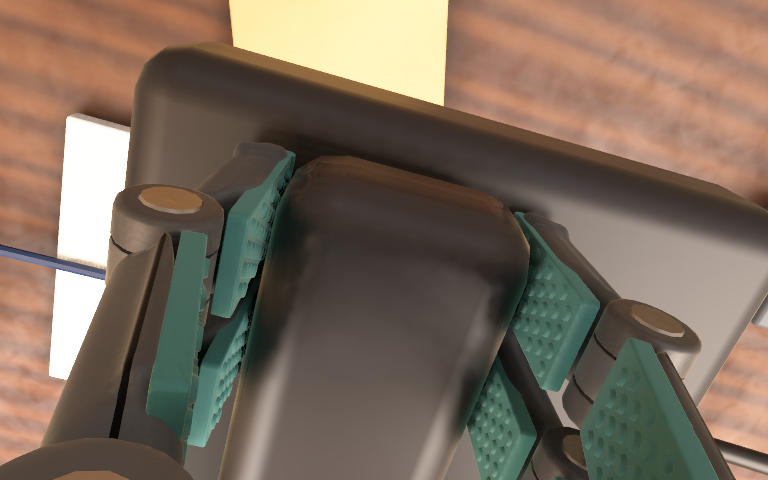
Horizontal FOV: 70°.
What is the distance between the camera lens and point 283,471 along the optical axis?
124mm

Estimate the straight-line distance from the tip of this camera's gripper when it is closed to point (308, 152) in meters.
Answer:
0.040

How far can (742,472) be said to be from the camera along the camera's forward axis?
0.664 meters

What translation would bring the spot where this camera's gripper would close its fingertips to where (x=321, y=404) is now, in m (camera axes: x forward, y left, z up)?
(-0.011, 0.013, -0.021)

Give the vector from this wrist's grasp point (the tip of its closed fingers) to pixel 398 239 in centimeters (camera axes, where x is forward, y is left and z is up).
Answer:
(-2.4, -0.3, 1.5)

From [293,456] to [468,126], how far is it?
0.090 meters

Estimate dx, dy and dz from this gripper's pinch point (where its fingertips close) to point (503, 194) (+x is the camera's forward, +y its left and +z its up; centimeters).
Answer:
(0.8, -3.0, 2.6)

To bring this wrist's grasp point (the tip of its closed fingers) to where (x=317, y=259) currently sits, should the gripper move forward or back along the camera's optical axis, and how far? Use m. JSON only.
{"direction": "back", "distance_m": 0.024}

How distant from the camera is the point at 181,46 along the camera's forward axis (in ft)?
0.436

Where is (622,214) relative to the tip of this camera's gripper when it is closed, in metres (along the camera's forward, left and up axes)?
(0.011, -0.061, 0.021)

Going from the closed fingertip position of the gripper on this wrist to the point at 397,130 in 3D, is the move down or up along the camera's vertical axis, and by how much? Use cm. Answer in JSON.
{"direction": "up", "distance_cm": 4.1}

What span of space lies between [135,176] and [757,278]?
0.163 metres

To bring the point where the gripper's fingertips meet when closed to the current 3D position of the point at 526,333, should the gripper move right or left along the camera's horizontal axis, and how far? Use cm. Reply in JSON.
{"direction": "right", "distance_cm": 3.0}

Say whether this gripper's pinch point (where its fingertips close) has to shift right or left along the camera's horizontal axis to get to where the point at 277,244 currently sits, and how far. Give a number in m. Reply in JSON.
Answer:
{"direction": "left", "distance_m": 0.020}

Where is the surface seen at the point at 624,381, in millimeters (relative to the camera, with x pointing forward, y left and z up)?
(83, -36, -21)

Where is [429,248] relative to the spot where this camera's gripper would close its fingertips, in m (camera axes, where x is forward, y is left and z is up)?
(-0.024, -0.009, 0.013)

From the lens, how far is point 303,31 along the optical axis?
433 mm

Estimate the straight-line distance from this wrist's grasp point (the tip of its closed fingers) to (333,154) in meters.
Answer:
0.037

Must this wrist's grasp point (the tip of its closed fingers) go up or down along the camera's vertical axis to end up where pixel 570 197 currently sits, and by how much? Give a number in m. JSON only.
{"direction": "up", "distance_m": 0.025}

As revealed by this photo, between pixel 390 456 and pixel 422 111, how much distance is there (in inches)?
3.28
